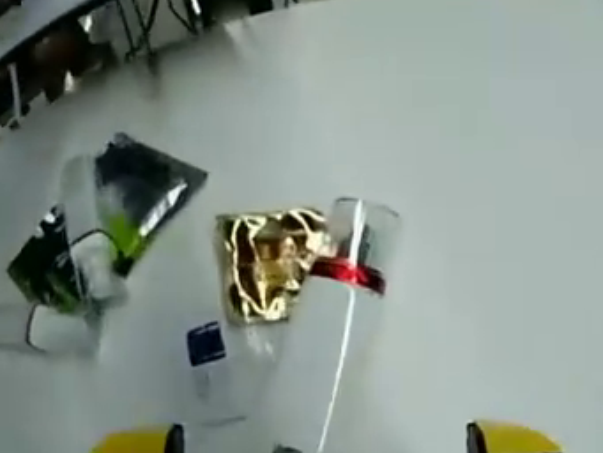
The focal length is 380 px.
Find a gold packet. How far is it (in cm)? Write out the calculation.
Position in the image: (267, 268)
Edge pixels: (269, 212), (279, 321)
Apparent size = √((279 - 269)² + (321 - 212)²) = 109 px
True size ≈ 6.4 cm
Distance = focal length · true size / apparent size = 380 · 6.4 / 109 = 22.3 cm
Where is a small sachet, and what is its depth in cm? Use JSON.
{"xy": [204, 349], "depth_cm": 19.6}
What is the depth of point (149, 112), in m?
0.306
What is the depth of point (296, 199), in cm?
24.4
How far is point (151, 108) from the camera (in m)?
0.309
